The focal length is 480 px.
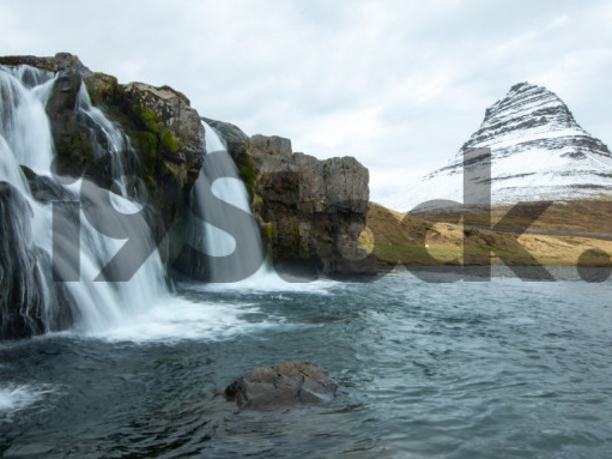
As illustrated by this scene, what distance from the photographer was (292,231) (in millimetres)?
40492

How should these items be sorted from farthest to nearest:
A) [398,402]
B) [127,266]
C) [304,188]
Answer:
[304,188] > [127,266] > [398,402]

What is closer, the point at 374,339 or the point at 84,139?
the point at 374,339

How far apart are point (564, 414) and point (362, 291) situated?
23093 mm

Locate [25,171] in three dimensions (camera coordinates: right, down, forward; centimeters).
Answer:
(-1031, -215, 1814)

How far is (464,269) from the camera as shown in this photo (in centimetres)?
5352

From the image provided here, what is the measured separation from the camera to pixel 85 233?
1856 centimetres

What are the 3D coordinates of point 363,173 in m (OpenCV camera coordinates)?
(5.55, -5.38, 44.86)

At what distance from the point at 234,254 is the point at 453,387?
25.2m

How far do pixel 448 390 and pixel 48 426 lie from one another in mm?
8031

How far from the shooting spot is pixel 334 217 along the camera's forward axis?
43.9 meters

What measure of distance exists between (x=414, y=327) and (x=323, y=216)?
82.3 ft

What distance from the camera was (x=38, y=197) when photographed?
17.5 metres

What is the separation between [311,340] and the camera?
1625 cm

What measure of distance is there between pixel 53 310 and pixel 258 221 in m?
21.8

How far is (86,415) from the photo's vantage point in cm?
927

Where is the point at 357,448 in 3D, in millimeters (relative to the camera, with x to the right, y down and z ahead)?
(846, 3515, 7730)

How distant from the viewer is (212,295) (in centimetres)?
2702

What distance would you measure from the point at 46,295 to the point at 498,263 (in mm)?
56214

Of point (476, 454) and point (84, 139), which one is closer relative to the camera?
point (476, 454)

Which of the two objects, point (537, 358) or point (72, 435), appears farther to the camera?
point (537, 358)

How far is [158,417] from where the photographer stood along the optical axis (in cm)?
921

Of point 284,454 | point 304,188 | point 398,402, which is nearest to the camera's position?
point 284,454
